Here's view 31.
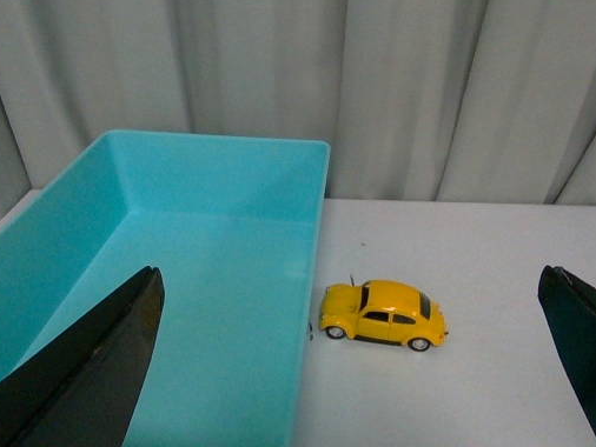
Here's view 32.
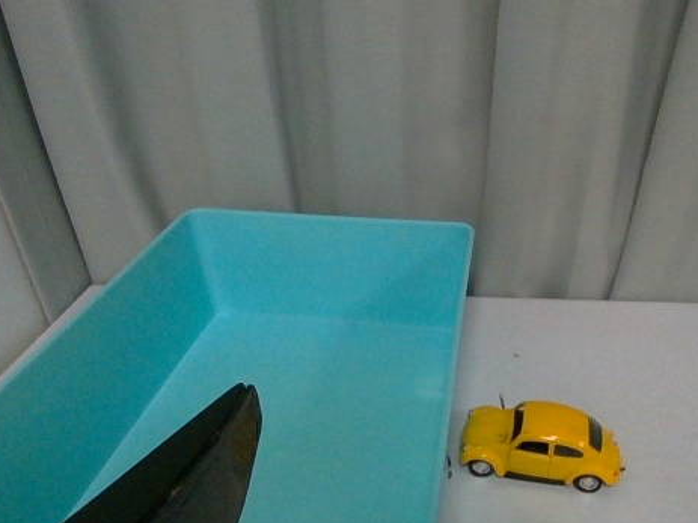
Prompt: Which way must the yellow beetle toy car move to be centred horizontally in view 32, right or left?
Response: Left

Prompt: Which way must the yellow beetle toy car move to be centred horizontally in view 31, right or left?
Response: Left

